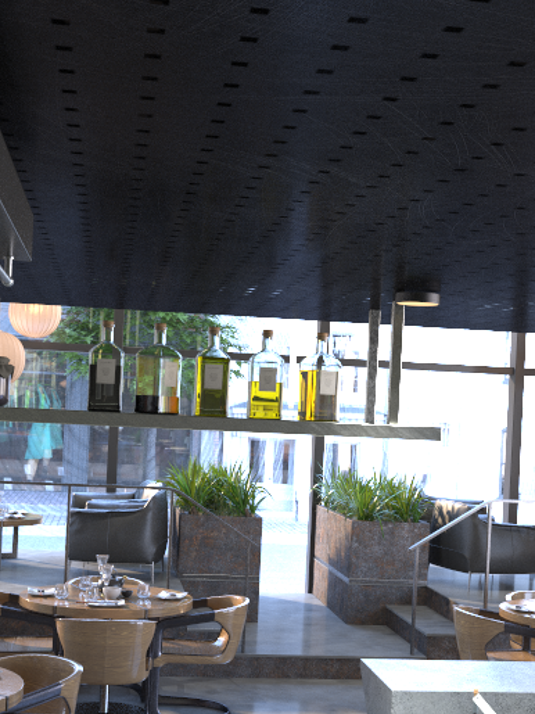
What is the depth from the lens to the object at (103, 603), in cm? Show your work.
Edges: (81, 603), (126, 603)
True span parallel to the image plane ≈ 27.2 cm
Span in pixels = 126 − 81 = 45 px
Focal length ≈ 1230 px
Distance from the camera = focal length × true span ÷ span in pixels = 1230 × 27.2 ÷ 45 = 743.5 cm
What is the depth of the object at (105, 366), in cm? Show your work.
Edges: (108, 319), (104, 411)
True span parallel to the image plane ≈ 27.9 cm
Span in pixels = √((108 − 104)² + (411 − 319)²) = 92 px
Distance from the camera = focal length × true span ÷ span in pixels = 1230 × 27.9 ÷ 92 = 373.0 cm
